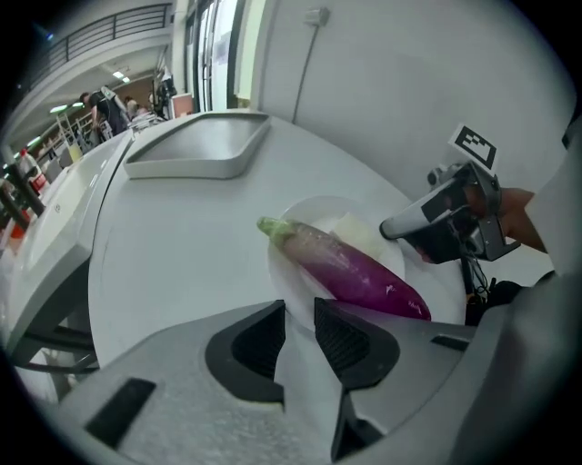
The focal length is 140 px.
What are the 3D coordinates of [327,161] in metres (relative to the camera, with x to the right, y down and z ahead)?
(0.082, -0.171, 0.308)

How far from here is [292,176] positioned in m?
0.240

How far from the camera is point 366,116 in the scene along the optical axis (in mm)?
382

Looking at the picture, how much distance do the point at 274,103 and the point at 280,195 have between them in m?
0.746

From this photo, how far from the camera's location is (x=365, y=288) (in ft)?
0.321

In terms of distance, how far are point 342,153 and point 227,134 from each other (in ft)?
1.068

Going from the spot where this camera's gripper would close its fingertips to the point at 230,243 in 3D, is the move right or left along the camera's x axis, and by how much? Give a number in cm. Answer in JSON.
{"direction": "left", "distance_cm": 7.9}

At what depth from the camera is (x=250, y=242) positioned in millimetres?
151

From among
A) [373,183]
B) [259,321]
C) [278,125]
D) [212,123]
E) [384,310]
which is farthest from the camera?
[278,125]

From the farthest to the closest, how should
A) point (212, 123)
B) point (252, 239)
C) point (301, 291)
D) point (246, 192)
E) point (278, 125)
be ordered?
point (278, 125) → point (212, 123) → point (246, 192) → point (252, 239) → point (301, 291)

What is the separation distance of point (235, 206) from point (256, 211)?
0.030 metres

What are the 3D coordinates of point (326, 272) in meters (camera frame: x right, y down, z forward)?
(0.026, 0.033, 0.108)

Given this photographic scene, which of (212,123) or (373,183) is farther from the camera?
(212,123)

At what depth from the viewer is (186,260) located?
12.4 centimetres

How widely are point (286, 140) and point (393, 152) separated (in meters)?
0.384

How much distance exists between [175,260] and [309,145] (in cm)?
39.6

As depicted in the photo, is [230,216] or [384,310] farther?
[230,216]

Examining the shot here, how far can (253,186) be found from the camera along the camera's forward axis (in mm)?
207

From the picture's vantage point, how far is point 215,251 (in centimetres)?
13.7

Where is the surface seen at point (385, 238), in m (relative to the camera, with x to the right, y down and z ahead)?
(0.122, 0.010, 0.165)

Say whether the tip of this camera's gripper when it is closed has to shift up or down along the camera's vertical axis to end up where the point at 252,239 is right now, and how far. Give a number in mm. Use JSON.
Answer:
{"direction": "up", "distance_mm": 44}

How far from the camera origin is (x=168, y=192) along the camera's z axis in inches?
6.72

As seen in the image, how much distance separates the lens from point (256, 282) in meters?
0.127

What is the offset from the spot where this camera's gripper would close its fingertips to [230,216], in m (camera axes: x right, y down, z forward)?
(-0.090, -0.072, 0.057)

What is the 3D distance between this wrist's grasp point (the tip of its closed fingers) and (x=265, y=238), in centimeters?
7.8

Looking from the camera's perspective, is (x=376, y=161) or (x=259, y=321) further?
(x=376, y=161)

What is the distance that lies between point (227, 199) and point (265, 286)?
0.132 m
